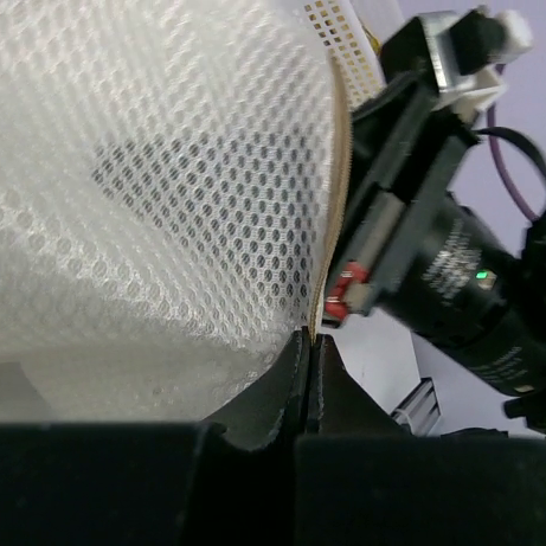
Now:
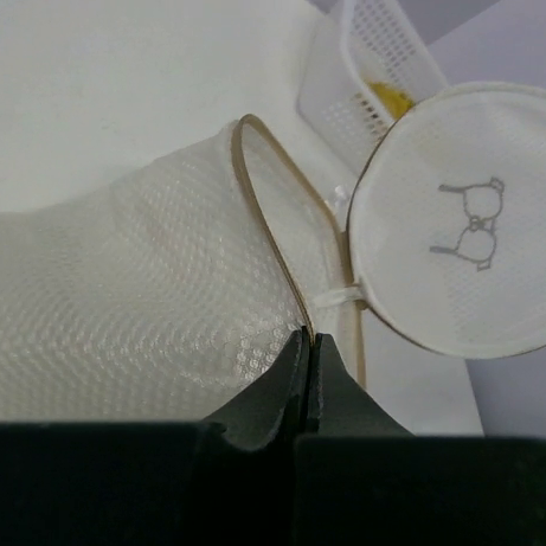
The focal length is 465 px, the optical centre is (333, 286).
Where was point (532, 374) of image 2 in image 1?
hidden
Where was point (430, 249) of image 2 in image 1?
hidden
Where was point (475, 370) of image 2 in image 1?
hidden
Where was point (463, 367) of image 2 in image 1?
hidden
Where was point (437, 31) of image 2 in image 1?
out of view
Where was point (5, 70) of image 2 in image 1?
out of view
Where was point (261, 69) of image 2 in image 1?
out of view
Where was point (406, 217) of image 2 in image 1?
hidden
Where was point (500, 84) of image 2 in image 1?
out of view
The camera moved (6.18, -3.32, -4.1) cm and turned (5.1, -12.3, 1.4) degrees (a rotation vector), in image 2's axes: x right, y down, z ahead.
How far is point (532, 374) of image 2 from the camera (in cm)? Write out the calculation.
Same point in image 1: hidden, so can't triangulate
Estimated depth ~ 74.8 cm
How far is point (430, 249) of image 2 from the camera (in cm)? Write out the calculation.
Same point in image 1: hidden, so can't triangulate
Estimated depth ~ 28.1 cm
